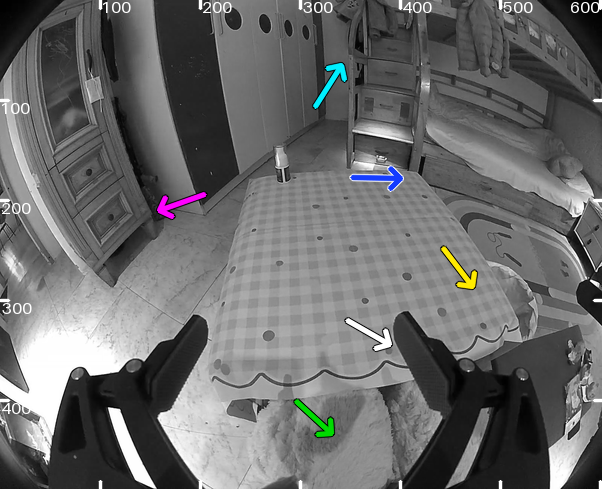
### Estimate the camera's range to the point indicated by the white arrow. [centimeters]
About 25.2 cm from the camera.

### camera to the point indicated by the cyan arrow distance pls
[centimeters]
It's 200.1 cm away.

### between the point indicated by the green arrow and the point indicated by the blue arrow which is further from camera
It's the point indicated by the blue arrow.

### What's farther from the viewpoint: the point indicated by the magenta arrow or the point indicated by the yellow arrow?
The farther one is the point indicated by the magenta arrow.

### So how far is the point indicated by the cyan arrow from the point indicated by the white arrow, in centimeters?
Around 292.3 cm, point to point.

